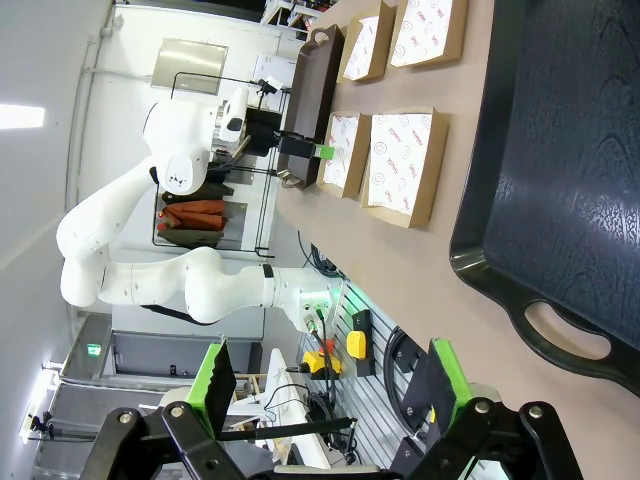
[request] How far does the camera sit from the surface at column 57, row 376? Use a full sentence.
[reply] The depth of the surface at column 57, row 376 is 267.9cm.
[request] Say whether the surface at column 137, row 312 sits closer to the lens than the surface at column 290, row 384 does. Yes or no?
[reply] No
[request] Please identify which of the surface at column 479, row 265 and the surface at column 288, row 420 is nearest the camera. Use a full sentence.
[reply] Of the surface at column 288, row 420 and the surface at column 479, row 265, the one nearer the lens is the surface at column 479, row 265.
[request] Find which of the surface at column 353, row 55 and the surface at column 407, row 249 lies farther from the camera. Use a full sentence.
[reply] Checking the surface at column 353, row 55 against the surface at column 407, row 249, the farther from the camera turns out to be the surface at column 353, row 55.
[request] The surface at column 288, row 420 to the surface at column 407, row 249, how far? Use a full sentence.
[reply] A string stretched from the surface at column 288, row 420 to the surface at column 407, row 249 would measure 79.6cm.
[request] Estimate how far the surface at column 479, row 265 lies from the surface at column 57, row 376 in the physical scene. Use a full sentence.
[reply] The straight-line distance between the surface at column 57, row 376 and the surface at column 479, row 265 is 377.6cm.
